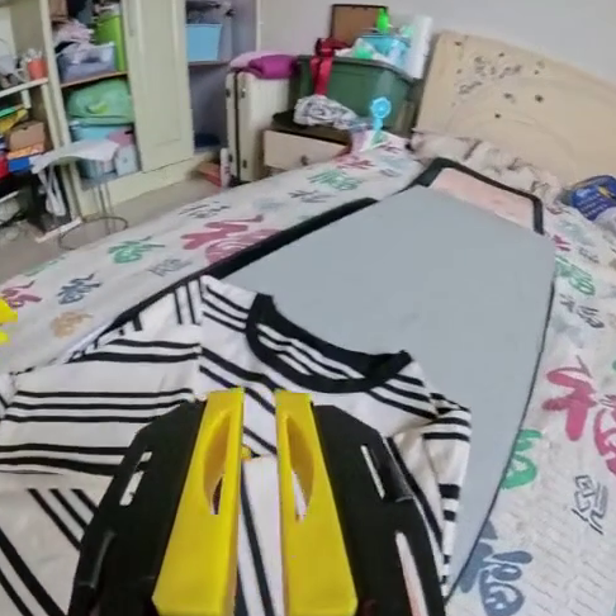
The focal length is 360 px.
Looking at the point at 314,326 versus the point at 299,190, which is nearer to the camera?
the point at 314,326

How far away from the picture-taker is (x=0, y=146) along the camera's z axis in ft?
6.57

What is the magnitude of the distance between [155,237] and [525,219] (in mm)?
1314

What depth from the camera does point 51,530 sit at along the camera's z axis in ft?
0.84

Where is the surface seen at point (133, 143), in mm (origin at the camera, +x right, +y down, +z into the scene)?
(-1356, -1427, 2650)

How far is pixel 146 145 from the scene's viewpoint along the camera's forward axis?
2675 millimetres

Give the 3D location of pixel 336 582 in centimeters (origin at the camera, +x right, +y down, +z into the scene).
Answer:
(0.7, 5.0, 5.3)

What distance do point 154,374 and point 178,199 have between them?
8.499 ft

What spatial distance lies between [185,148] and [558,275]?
9.863 ft

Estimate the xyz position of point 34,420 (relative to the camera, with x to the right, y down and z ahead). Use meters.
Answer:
(-0.349, 0.126, 0.354)

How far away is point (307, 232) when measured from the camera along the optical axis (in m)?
0.89

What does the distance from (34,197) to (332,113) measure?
205.5 centimetres

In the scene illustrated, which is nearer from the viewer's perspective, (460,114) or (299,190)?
(299,190)

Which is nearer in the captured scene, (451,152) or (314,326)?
(314,326)

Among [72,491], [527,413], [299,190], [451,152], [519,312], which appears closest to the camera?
[72,491]

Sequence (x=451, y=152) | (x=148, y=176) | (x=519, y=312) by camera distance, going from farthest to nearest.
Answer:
(x=148, y=176)
(x=451, y=152)
(x=519, y=312)

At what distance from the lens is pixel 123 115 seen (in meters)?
2.42

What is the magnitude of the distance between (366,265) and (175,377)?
0.47 m

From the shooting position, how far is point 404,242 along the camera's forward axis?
35.21 inches

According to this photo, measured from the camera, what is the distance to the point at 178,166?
3012 millimetres

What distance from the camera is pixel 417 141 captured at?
1876 mm

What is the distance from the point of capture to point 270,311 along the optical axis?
573 mm

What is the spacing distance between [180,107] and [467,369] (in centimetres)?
312.5
